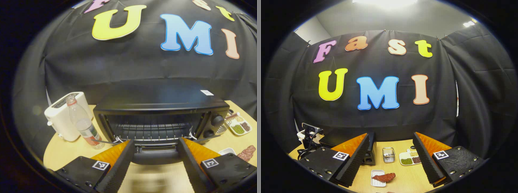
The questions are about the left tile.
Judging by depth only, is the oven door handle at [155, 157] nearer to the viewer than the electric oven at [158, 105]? Yes
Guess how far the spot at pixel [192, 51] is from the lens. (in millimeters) 385 millimeters
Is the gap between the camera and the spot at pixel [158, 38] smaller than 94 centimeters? Yes
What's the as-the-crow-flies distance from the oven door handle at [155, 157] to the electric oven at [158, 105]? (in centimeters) 11.8 centimeters
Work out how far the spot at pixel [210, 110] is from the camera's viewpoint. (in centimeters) 15.2 centimeters
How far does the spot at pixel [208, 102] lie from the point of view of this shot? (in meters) 0.165 meters
